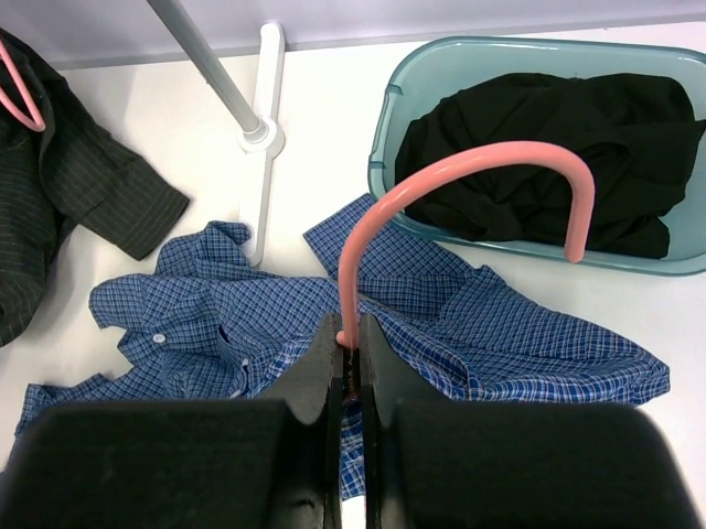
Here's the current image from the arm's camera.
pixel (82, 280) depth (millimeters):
583
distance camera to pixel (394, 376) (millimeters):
90
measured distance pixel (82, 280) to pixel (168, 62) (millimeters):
364
